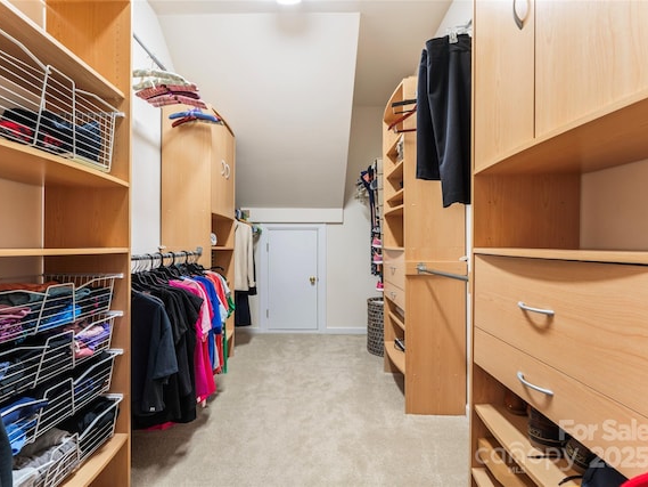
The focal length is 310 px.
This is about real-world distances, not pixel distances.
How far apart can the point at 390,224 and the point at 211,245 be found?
1.62 meters

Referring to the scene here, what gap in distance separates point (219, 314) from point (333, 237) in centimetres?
241

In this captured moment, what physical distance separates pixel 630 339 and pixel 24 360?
155 centimetres

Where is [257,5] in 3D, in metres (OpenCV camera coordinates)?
(-0.53, -1.90, 2.48)

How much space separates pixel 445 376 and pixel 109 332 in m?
2.05

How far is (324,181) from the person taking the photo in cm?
383

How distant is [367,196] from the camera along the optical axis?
404cm

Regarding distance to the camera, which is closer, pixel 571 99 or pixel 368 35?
pixel 571 99

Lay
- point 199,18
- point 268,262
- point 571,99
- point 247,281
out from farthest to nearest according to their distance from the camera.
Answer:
point 268,262 → point 247,281 → point 199,18 → point 571,99

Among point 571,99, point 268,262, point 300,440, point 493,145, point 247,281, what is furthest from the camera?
point 268,262

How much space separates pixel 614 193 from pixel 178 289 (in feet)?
6.35

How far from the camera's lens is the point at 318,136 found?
334cm

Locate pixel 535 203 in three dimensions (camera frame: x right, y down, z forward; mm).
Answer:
(763, -144, 1166)

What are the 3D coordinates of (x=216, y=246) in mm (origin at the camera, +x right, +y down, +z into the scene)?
(-1066, 34, 3053)

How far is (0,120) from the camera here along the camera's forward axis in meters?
0.89

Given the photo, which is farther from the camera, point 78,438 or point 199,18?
point 199,18

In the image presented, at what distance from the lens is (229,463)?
1674 millimetres

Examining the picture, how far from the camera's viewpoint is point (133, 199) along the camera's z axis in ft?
6.98

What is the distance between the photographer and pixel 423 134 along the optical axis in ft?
4.81

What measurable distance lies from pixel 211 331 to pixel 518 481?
169 cm

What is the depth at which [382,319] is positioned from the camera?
337 centimetres

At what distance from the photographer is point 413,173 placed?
215 centimetres

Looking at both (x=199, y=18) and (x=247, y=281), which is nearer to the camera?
(x=199, y=18)
